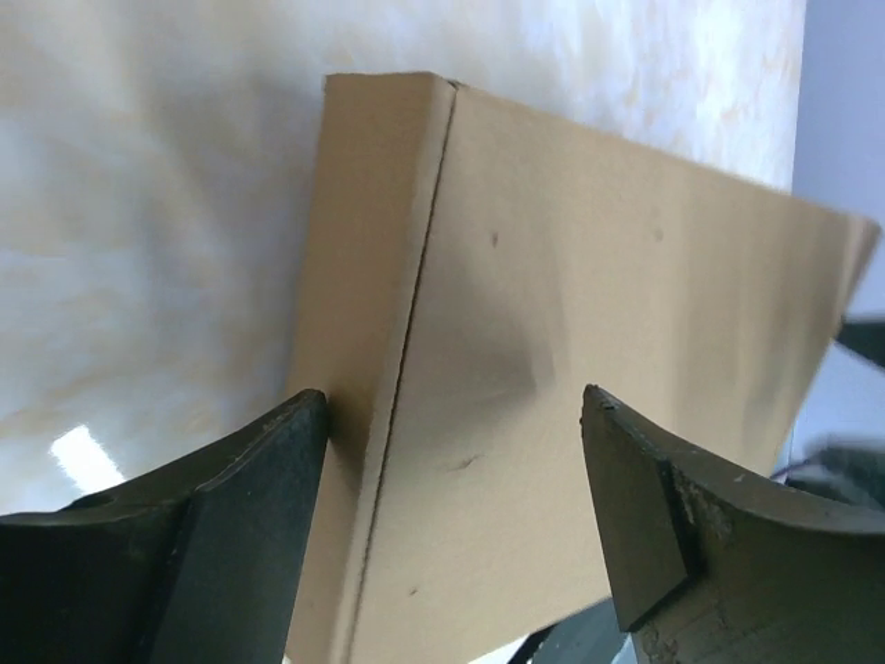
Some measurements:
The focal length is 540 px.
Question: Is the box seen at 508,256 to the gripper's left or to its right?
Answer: I'd say right.

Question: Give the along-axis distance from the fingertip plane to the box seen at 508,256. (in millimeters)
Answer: The box seen at 508,256: 22 mm.

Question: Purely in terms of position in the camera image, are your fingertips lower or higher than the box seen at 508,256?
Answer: The fingertips are lower in the camera image.

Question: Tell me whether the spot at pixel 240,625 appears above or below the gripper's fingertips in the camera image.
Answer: In the camera image, the spot at pixel 240,625 is below the gripper's fingertips.

